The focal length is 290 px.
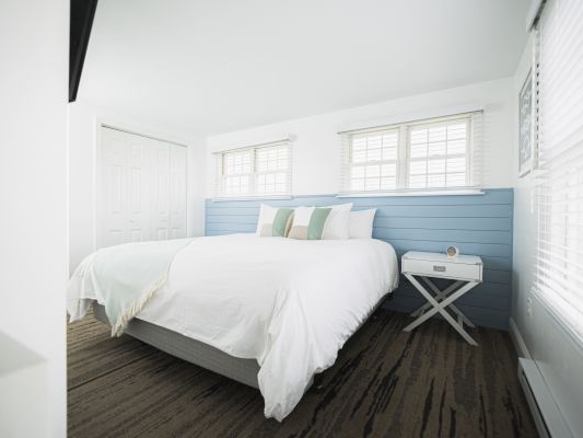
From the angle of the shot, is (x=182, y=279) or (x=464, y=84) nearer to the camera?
(x=182, y=279)

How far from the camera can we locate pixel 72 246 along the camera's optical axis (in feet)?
10.9

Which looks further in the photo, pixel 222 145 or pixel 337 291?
pixel 222 145

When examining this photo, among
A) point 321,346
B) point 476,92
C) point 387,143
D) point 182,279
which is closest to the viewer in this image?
point 321,346

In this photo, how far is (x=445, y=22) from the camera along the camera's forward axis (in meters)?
1.92

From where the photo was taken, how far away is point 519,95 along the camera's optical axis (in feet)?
7.98

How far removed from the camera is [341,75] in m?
2.65

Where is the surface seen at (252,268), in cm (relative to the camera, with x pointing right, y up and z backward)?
(-21, -27, -155)

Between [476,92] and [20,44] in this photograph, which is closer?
[20,44]

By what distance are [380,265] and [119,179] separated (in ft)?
11.2

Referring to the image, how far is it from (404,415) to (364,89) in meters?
2.75

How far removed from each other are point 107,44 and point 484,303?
389 centimetres

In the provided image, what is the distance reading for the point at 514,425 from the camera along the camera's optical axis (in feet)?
4.56

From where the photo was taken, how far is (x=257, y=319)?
1.36 metres

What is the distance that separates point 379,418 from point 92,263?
2194mm

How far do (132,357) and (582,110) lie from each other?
2788 millimetres

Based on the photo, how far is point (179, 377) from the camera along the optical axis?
176cm

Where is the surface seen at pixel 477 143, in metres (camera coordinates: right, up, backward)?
(1.78, 0.72, -2.73)

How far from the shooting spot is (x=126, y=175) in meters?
3.85

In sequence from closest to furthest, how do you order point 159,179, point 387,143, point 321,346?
point 321,346
point 387,143
point 159,179

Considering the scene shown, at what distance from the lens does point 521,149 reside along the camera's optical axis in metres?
2.28

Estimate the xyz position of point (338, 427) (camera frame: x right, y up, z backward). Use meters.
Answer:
(0.22, -0.99, -1.36)

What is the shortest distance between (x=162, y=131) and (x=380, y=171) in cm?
315
